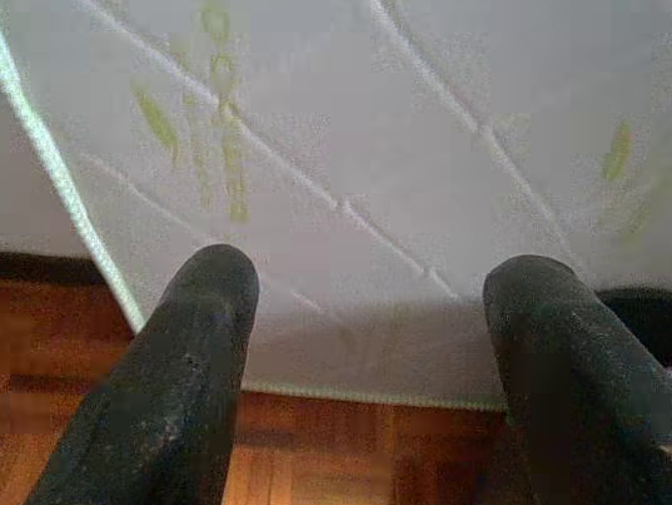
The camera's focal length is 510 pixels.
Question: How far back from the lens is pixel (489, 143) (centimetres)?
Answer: 30.8

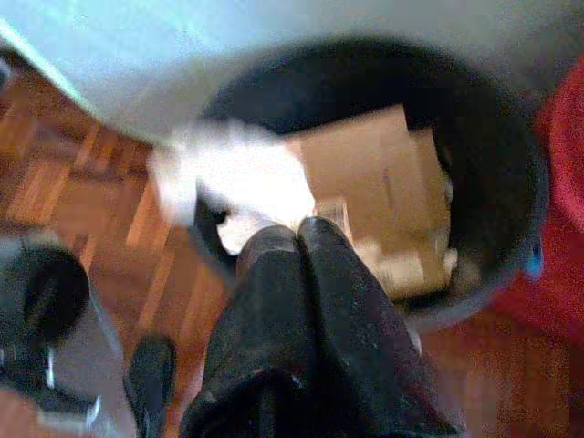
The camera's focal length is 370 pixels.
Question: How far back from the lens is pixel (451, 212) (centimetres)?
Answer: 42.8

